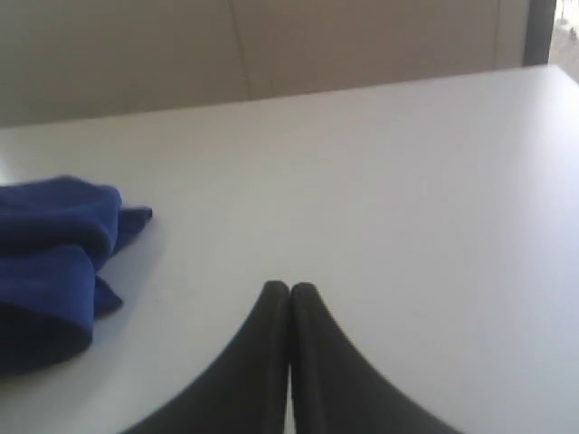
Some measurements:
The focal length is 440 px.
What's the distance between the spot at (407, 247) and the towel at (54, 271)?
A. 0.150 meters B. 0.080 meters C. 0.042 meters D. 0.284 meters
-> D
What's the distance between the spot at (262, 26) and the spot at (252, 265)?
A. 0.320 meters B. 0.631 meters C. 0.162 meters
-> B
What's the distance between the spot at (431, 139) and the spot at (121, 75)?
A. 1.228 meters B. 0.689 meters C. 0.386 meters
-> B
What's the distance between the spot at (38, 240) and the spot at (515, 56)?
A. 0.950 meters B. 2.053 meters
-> A
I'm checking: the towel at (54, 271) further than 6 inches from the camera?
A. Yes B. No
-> A
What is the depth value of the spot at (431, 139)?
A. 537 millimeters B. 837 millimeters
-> A
